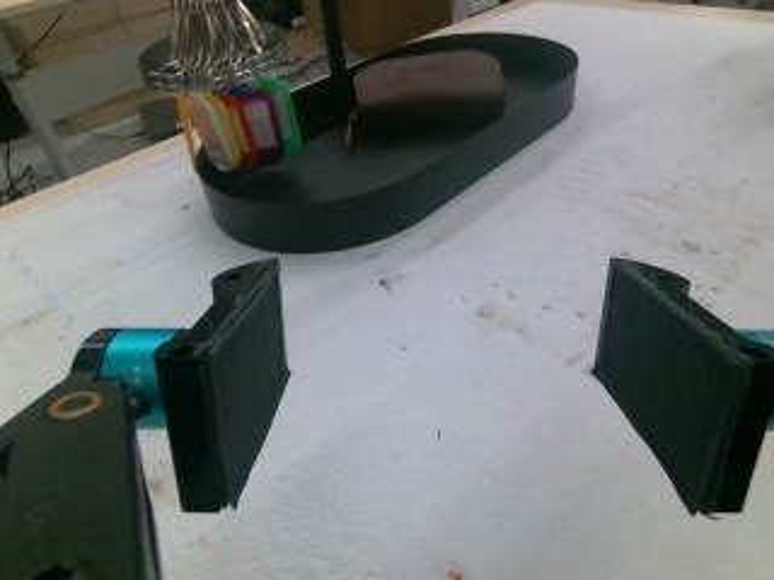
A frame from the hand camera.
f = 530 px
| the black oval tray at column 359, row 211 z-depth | 262 millimetres |
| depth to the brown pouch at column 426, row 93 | 359 millimetres |
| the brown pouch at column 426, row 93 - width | 99 millimetres |
